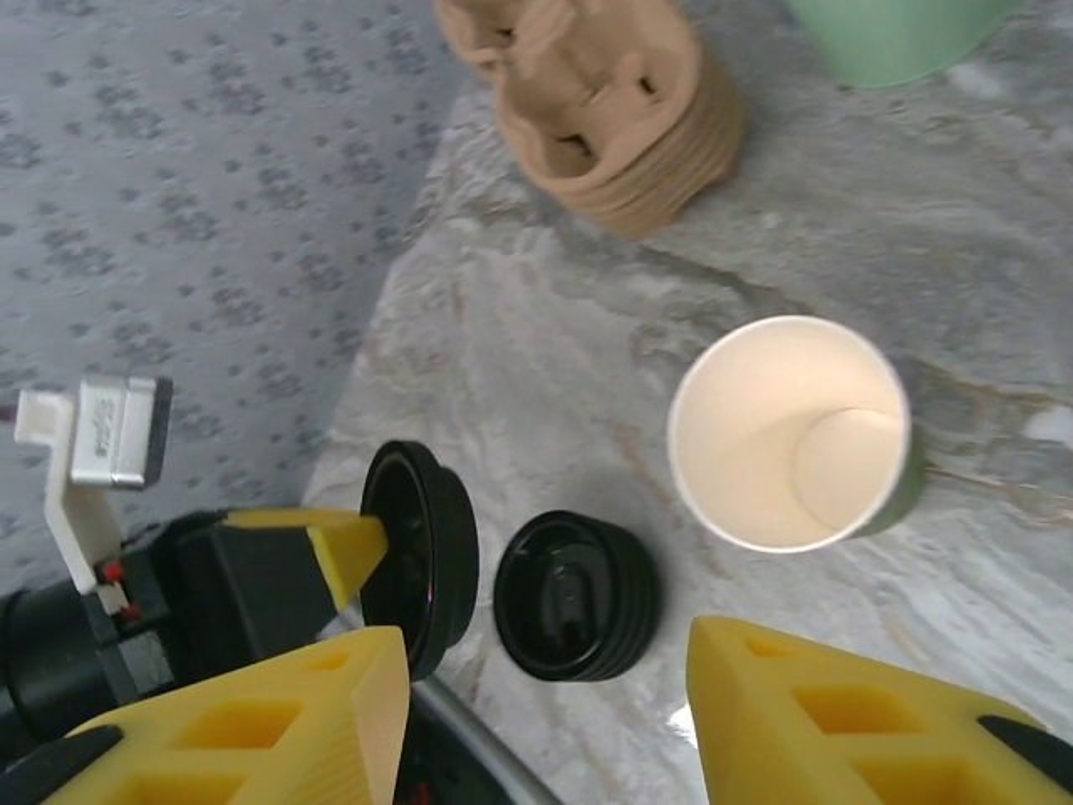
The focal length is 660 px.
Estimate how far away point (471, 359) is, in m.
0.524
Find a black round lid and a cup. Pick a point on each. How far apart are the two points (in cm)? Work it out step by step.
Black round lid: pixel (430, 502), depth ~ 22.7 cm
Cup: pixel (795, 457), depth ~ 33.9 cm
Gap in the image plane ~ 17.1 cm
Depth gap = 33.9 - 22.7 = 11.2 cm
Distance = sqrt(gap in the image plane**2 + depth gap**2) = sqrt(17.1**2 + 11.2**2) = 20.4 cm
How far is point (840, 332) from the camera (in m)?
0.234
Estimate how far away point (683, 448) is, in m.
0.268
